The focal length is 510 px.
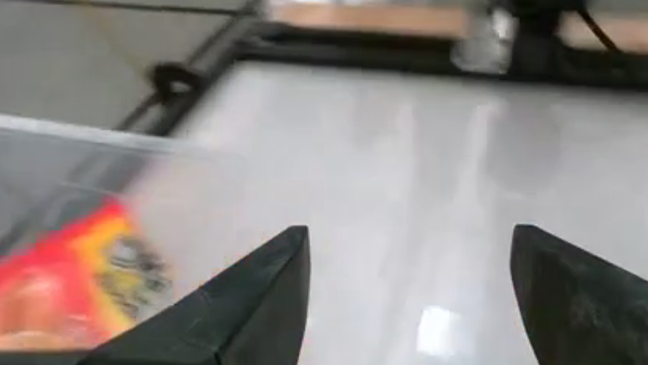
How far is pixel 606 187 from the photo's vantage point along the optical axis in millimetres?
419

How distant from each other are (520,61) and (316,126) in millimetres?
236

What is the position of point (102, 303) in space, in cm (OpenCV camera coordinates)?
(-11.9, 6.5, 28.6)

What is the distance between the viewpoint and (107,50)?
259.2 centimetres

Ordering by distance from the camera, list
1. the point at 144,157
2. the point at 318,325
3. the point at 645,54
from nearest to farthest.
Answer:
the point at 144,157 → the point at 318,325 → the point at 645,54

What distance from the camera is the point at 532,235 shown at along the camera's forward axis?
9.4cm

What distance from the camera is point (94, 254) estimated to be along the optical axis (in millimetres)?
311

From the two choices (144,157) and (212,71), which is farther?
(212,71)

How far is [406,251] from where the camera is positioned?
40.6 centimetres

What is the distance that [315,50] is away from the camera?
639 mm

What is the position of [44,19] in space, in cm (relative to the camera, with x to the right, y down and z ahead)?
(-159.7, -93.7, 300.1)

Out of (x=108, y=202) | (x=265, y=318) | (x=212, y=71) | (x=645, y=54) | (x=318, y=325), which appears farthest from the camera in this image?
(x=212, y=71)

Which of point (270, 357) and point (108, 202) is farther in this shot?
point (108, 202)

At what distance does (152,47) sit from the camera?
255.6 cm

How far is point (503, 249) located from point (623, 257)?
8.9 cm

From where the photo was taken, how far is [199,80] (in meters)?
0.617

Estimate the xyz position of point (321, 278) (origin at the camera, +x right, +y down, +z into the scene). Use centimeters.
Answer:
(-0.1, 7.4, 40.0)

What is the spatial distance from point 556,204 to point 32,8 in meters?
3.524

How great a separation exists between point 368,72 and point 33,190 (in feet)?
1.240

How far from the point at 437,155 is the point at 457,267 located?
13.1 cm

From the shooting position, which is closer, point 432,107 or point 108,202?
point 108,202

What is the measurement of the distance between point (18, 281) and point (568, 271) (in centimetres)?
30.4

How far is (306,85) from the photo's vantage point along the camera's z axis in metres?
0.605
